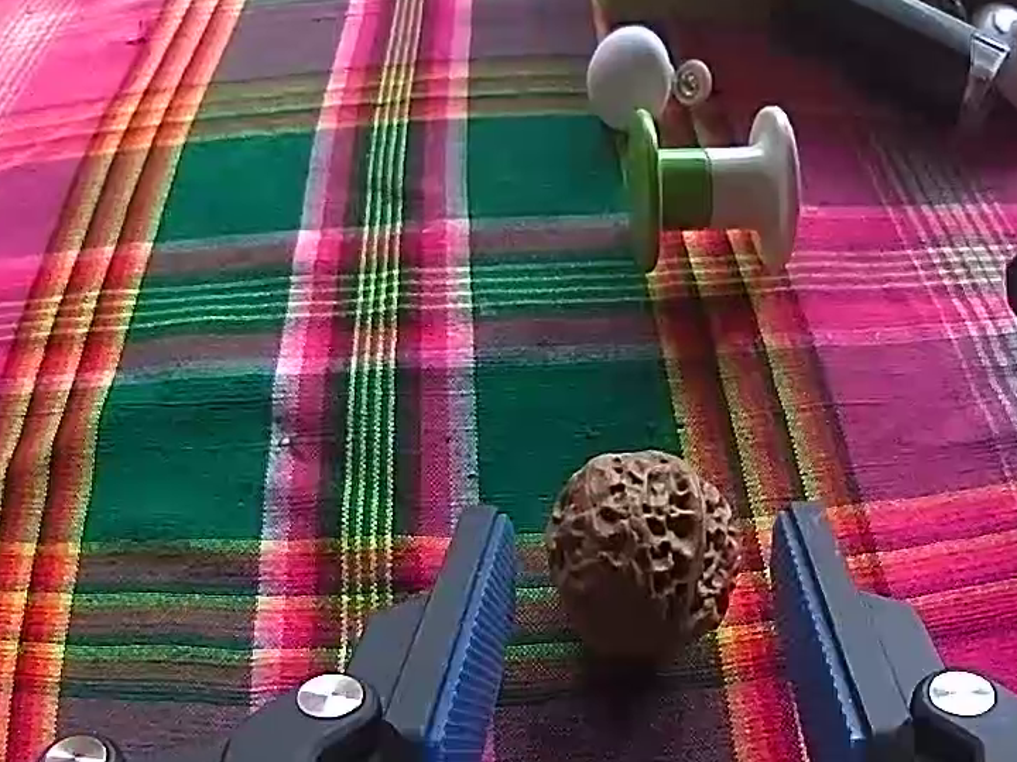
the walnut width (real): 3 cm
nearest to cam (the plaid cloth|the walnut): the walnut
